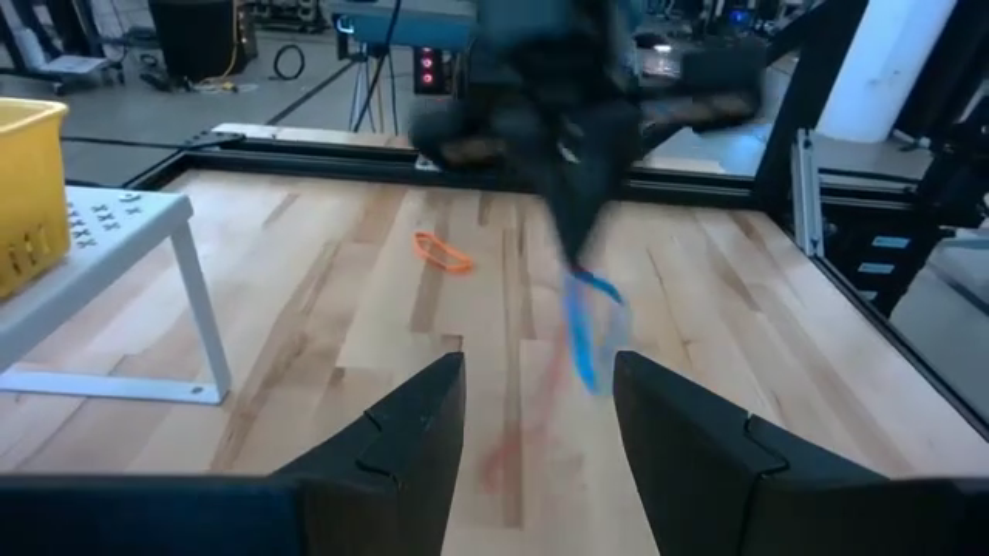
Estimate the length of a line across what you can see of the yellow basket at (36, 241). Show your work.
Actual size ≈ 6.3 cm
Edge pixels: (35, 102), (35, 277)
Apparent size = 277 - 102 = 175 px
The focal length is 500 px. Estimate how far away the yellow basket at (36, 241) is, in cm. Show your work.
Distance = focal length · actual size / apparent size = 500 · 6.3 / 175 = 18.0 cm
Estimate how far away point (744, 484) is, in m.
0.06
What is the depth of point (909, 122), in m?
3.65
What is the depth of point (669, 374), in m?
0.09
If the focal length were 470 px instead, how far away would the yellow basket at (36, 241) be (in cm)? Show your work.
Distance = focal length · actual size / apparent size = 470 · 6.3 / 175 = 16.9 cm
